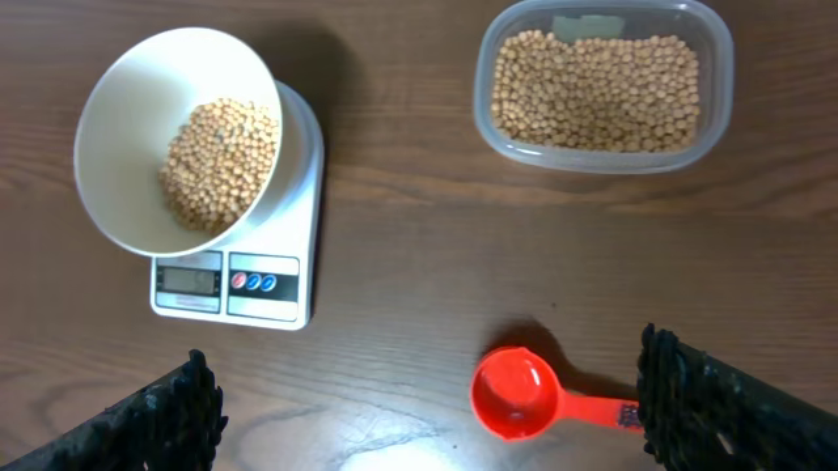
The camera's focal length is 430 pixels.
Operator: How far am I from the bowl at (682, 18), measured at the fingertips in cm? A rough figure will do.
Robot: about 31 cm
Operator: How far must I translate sideways so my jaws align with the scoop at (521, 399) in cm? A rough figure will do.
Robot: right by 8 cm
Operator: Is the scale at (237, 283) on the left or right of the gripper as seen in the photo?
Robot: left
Operator: Along the gripper's pointing direction, how far is the fingertip plane from the scale in cm? A rough figure will do.
Robot: about 24 cm
Operator: Looking at this wrist-camera photo, should the end effector go up or down to be pointed right at the scoop at (521, 399)?
Robot: down
